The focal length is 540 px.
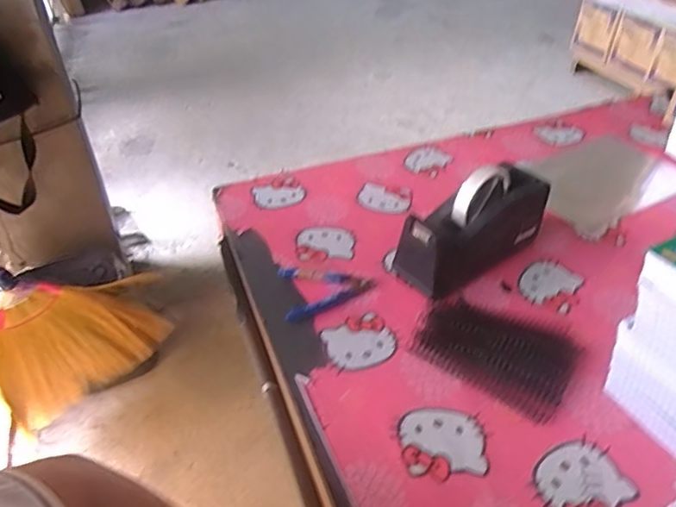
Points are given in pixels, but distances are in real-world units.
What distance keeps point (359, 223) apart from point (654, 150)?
59.2 centimetres

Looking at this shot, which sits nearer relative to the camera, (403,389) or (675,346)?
(675,346)

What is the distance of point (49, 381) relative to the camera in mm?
1451

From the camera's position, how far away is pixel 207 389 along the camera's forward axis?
1667 mm

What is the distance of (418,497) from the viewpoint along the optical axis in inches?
19.09

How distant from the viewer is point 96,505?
0.37 m

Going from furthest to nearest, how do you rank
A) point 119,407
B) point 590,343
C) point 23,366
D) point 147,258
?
point 147,258 → point 119,407 → point 23,366 → point 590,343

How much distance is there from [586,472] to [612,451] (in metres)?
0.04

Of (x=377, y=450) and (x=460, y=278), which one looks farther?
(x=460, y=278)

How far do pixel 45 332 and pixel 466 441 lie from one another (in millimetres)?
1200

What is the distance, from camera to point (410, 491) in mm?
489

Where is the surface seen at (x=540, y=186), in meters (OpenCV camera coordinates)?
(0.261, -0.086, 0.708)

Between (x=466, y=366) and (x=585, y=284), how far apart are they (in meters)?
0.22

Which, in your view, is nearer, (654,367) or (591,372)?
(654,367)

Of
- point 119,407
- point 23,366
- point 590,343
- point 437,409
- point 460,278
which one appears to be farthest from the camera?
point 119,407

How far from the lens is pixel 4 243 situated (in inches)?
63.72

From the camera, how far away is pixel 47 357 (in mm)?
1404

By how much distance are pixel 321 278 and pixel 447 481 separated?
0.941ft

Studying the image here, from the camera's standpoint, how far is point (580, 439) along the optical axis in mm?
527

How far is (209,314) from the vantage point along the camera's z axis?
197.2 centimetres

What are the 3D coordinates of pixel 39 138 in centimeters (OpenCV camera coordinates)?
(-77.0, -29.6, 138.3)

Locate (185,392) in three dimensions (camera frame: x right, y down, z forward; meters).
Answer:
(-0.468, 0.428, 1.659)

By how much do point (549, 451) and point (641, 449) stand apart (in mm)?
86
